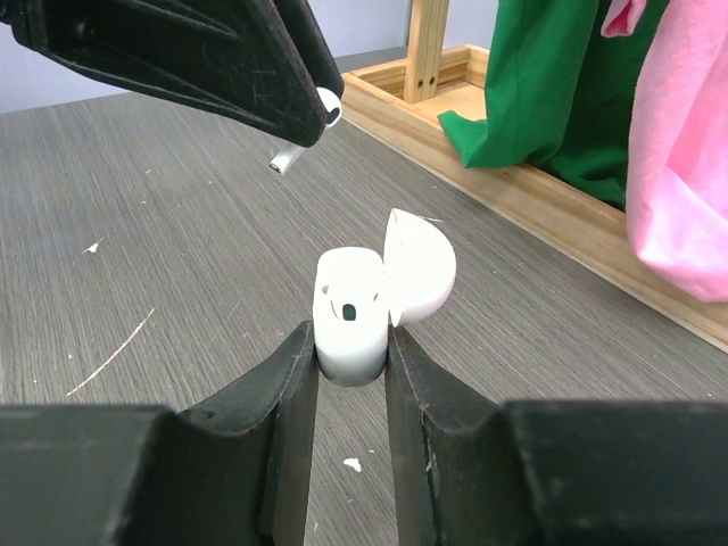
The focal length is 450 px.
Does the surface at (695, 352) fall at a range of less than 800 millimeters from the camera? Yes
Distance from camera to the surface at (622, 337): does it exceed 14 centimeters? Yes
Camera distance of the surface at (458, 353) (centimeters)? It's 30.4 centimeters away.
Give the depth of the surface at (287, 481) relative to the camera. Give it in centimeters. Roughly 8.4 centimeters from the viewpoint.
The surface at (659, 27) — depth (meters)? It's about 0.234 meters away.
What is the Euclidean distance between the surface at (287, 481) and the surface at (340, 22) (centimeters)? The distance is about 81.5 centimeters.
